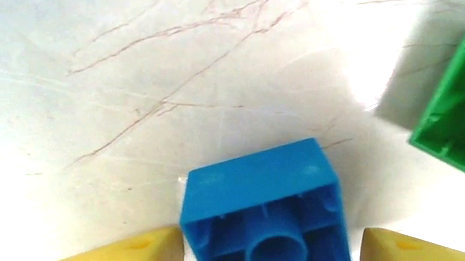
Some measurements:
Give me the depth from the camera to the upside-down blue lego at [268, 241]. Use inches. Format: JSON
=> {"result_in": 3.0}
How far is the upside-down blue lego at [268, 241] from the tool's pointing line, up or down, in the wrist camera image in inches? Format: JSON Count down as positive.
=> {"down_in": -0.5}
